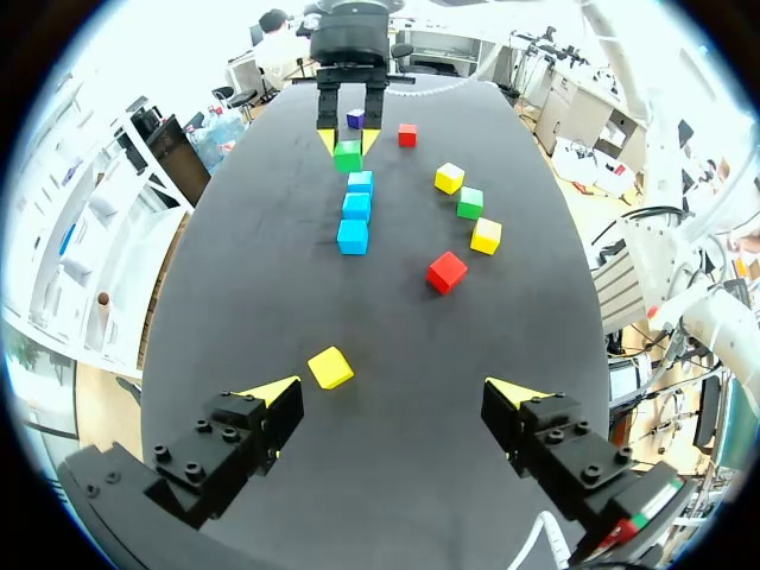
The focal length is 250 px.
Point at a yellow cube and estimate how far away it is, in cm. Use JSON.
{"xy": [330, 368], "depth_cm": 22.1}
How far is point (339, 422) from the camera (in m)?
0.226
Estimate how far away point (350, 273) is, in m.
0.290
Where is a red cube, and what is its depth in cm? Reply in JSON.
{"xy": [447, 272], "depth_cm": 25.8}
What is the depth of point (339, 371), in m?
0.220
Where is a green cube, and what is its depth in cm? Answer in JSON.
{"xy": [347, 153], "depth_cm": 25.1}
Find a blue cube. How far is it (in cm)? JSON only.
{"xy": [352, 230], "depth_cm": 28.1}
